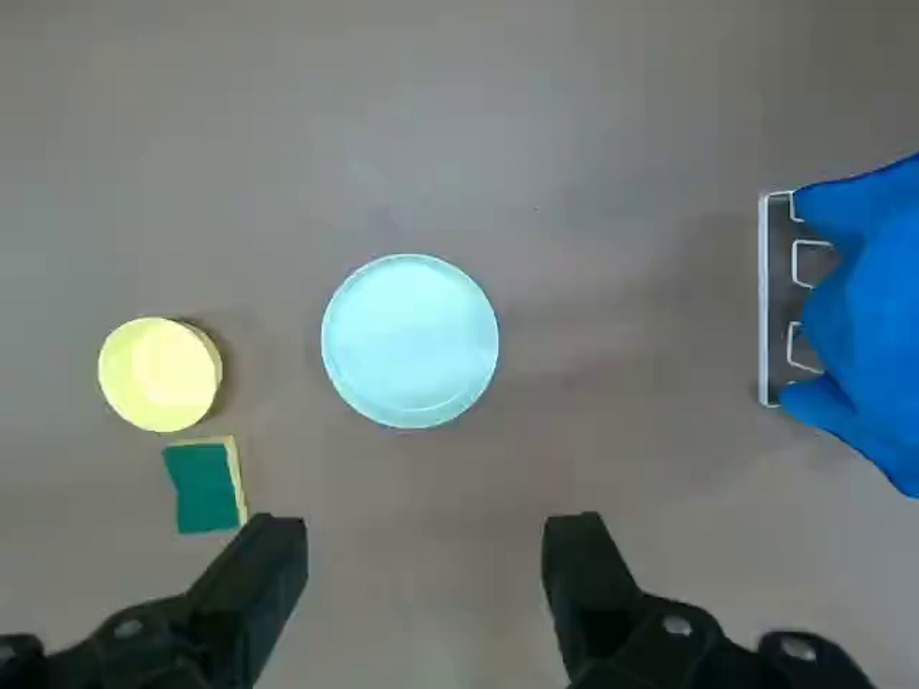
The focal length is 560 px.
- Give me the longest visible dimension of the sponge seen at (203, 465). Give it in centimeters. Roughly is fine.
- I'd put the sponge seen at (203, 465) at 11 centimeters.
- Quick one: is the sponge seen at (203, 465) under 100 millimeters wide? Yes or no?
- yes
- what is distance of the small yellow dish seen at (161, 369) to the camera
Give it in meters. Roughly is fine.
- The depth is 0.59 meters.
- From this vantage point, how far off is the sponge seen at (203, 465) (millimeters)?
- That's 613 millimeters.
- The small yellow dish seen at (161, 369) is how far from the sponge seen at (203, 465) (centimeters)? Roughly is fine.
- That's roughly 12 centimeters.
